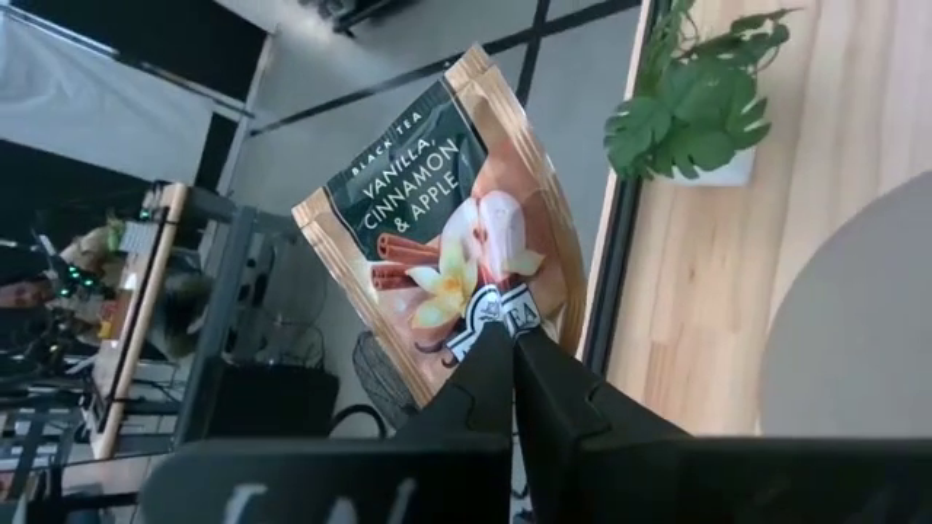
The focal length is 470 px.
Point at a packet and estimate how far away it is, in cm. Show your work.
Position in the image: (434, 224)
Opposite edges: (357, 311), (555, 177)
Span in the image = √((555 − 357)² + (311 − 177)²) = 239 px
True span ≈ 5.9 cm
Distance = focal length × true span / span in the image = 470 × 5.9 / 239 = 11.6 cm
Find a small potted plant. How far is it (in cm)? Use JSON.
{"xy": [688, 128], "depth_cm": 33.5}
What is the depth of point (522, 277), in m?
0.109
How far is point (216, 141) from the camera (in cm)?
421.8
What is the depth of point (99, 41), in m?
3.607
